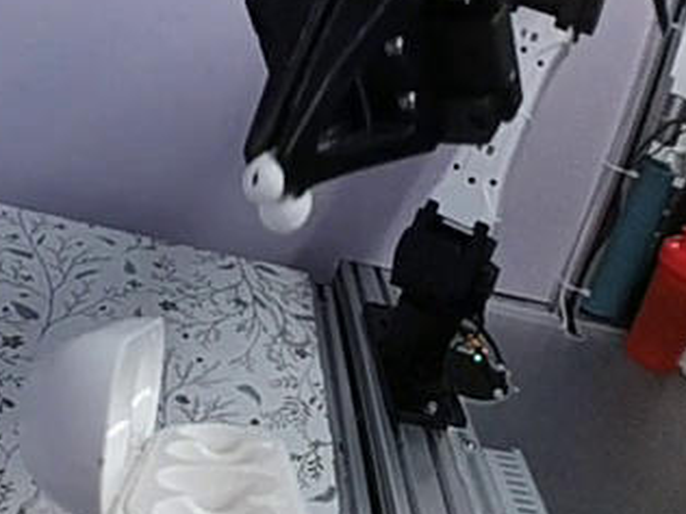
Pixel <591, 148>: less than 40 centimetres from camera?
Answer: no
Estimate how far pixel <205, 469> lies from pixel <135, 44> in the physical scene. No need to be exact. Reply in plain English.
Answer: Straight line: 74 centimetres.
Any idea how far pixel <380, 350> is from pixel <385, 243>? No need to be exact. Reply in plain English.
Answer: approx 22 centimetres
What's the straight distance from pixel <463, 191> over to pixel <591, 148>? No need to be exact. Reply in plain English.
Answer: Best guess: 34 centimetres.
